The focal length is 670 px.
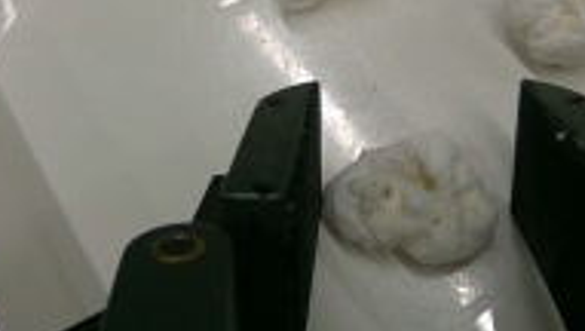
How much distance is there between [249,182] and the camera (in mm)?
72

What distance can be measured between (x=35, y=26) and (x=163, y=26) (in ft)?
0.09

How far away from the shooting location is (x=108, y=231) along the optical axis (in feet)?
0.39

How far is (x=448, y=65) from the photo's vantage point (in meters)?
0.12

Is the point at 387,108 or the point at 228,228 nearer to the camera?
the point at 228,228

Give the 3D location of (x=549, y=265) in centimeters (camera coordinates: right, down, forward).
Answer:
(3.2, 1.2, 8.2)

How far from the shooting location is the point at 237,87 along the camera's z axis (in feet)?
0.41

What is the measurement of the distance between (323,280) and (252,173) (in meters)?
0.04

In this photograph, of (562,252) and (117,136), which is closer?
(562,252)

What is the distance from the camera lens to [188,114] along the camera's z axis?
4.93 inches

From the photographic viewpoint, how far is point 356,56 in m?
0.12

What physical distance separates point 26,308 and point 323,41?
0.07m

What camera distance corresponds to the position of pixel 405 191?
0.10 metres

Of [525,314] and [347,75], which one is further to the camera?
[347,75]

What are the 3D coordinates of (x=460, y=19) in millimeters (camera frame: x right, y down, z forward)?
(33, -28, 124)

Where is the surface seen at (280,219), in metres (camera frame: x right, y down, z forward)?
(-0.001, 0.005, 0.070)

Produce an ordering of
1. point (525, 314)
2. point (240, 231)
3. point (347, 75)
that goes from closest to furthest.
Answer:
point (240, 231)
point (525, 314)
point (347, 75)

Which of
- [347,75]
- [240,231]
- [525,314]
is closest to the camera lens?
[240,231]

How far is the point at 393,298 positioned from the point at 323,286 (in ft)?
0.04

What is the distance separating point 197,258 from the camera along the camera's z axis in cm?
6.5

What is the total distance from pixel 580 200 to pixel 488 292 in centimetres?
3.6

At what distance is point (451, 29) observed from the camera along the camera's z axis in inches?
4.86
